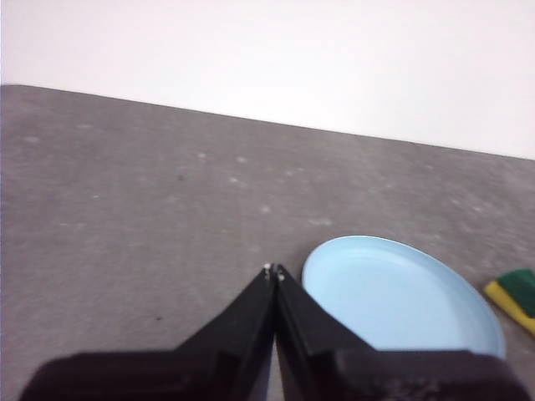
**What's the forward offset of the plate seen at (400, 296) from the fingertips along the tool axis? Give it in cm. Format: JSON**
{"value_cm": 23.8}

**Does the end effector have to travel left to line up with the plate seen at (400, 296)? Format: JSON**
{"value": false}

